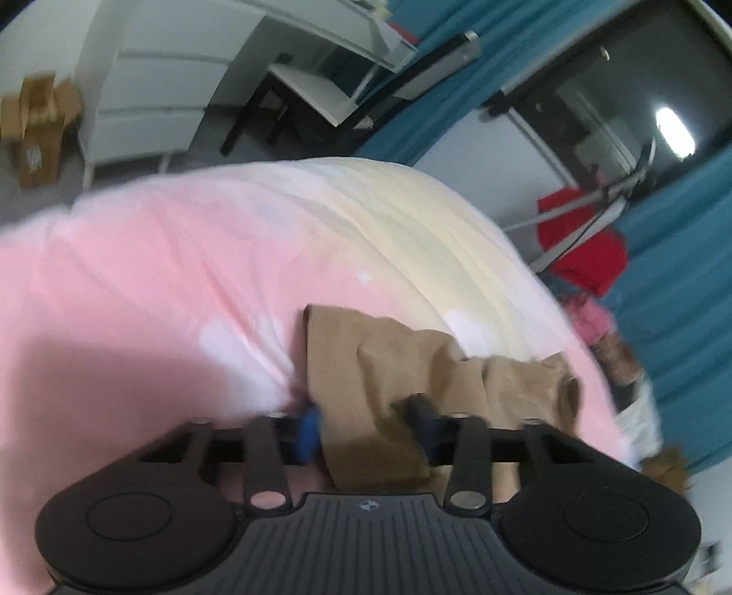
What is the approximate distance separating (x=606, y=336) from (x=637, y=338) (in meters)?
0.370

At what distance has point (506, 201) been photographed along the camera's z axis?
135.7cm

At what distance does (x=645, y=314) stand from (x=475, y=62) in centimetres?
133.3

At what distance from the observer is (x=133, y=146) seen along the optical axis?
2.349ft

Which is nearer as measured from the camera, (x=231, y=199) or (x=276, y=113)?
(x=231, y=199)

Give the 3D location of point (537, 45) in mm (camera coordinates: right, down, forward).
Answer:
(714, -1132, 954)

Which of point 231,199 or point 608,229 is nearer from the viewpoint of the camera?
point 231,199

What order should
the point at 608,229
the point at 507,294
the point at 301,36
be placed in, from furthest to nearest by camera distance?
the point at 301,36 → the point at 608,229 → the point at 507,294

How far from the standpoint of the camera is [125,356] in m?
0.116

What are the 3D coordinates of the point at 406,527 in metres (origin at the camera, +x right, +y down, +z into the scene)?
(0.007, 0.039, 0.054)

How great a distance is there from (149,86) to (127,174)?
0.325 metres

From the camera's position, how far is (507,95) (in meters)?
1.195

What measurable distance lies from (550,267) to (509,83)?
0.926 metres

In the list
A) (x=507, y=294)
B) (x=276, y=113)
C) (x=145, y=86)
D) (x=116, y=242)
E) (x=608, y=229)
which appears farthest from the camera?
(x=276, y=113)

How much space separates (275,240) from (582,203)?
3.185 feet

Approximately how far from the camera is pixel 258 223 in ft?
0.665

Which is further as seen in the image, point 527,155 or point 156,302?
point 527,155

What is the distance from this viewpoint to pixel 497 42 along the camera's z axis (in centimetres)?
100.3

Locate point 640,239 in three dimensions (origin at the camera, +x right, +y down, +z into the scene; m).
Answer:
(1.137, -0.320, 1.057)

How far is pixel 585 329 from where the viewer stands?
3.566ft

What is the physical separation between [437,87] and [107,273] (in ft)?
4.907

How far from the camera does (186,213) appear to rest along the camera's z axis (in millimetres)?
172

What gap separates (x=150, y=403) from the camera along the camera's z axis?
0.376ft
